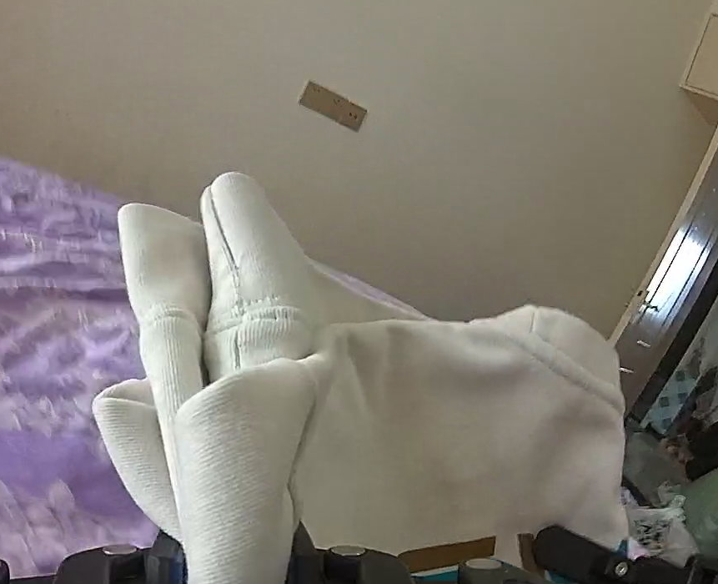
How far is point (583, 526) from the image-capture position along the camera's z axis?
0.805ft

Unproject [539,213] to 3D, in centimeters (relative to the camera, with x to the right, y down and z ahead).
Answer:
(81.3, -36.3, 270.2)

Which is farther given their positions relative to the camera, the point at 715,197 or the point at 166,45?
the point at 715,197

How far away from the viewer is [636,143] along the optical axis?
2798 millimetres

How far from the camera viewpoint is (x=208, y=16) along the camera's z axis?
6.051ft

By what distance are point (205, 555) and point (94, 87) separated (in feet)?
6.45

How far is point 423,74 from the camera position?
225.1 cm

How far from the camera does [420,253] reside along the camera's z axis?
2.53 metres

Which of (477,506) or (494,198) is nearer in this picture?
(477,506)

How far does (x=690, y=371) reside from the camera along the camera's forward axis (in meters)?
4.95

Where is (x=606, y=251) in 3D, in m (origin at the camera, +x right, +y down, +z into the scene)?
(1.254, -0.229, 2.962)

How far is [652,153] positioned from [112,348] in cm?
293.1

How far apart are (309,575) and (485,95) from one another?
8.179ft

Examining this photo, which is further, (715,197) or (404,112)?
(715,197)

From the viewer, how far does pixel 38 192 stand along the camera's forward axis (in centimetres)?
102.3

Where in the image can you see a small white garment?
[446,420]

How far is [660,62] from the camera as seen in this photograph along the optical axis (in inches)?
106.12

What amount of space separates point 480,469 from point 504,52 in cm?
243.2
